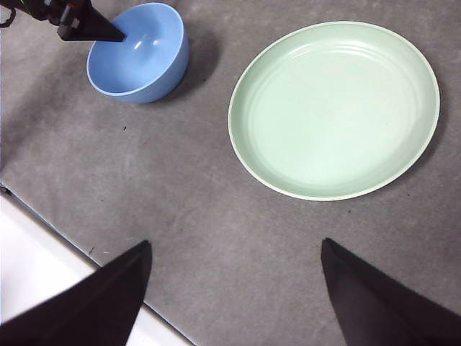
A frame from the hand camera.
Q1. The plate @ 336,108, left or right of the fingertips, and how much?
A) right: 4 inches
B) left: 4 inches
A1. A

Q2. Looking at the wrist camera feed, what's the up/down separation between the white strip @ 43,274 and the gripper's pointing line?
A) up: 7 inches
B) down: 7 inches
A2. B

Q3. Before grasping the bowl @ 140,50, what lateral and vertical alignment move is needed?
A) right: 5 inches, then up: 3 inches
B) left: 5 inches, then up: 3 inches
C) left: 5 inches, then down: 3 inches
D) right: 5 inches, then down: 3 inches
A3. B

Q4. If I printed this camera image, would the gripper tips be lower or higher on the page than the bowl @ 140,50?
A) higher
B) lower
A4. B

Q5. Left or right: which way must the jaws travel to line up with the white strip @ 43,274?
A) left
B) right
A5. A

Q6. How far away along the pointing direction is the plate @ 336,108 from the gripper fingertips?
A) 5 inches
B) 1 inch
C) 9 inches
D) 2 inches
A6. C

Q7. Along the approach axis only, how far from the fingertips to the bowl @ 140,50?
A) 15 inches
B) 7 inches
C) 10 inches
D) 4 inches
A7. A

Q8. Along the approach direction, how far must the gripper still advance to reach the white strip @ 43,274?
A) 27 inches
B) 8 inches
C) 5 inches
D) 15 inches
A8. B

